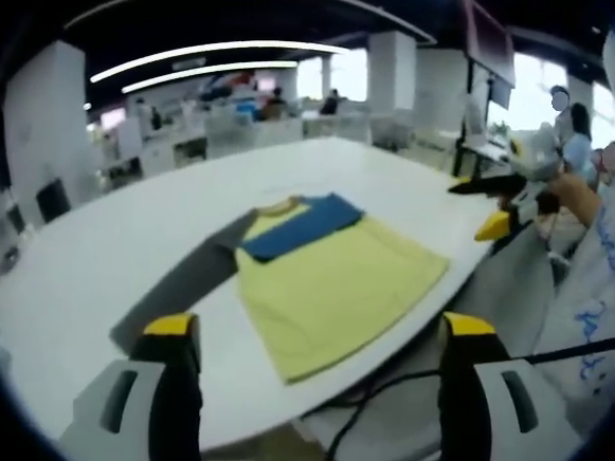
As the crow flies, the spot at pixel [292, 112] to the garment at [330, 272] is 2740 millimetres.
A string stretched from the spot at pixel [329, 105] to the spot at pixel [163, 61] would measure 4674 millimetres.
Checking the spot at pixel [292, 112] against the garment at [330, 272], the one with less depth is the garment at [330, 272].
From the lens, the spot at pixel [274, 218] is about 566 millimetres away.
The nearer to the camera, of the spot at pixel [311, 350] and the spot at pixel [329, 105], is the spot at pixel [311, 350].
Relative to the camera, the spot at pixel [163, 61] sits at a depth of 3580 millimetres.
